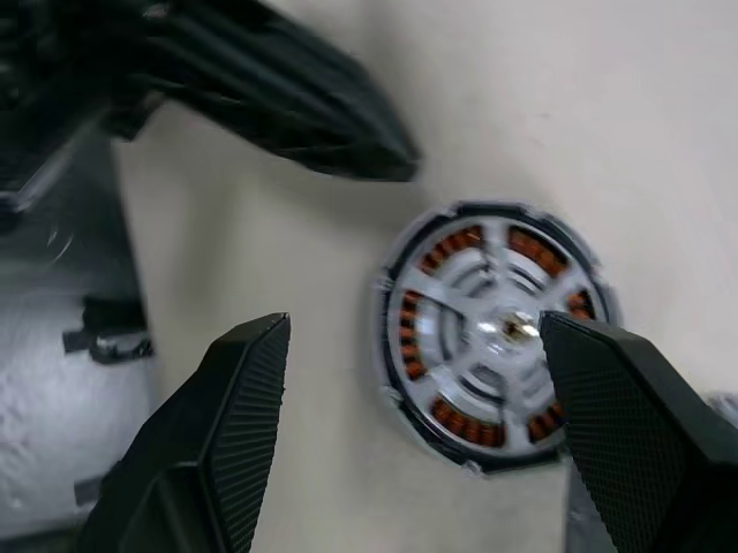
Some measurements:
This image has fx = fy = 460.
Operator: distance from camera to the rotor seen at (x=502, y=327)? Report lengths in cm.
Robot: Depth: 14.4 centimeters.
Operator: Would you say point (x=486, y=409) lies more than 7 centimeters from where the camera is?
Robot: yes
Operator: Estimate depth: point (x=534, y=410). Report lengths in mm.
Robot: About 139 millimeters.
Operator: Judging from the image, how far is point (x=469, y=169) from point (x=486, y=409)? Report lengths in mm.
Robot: That's roughly 94 millimeters.
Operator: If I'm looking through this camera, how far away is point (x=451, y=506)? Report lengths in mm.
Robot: 152 millimeters, roughly.
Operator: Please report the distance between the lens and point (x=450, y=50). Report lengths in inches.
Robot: Somewhere near 7.5 inches.
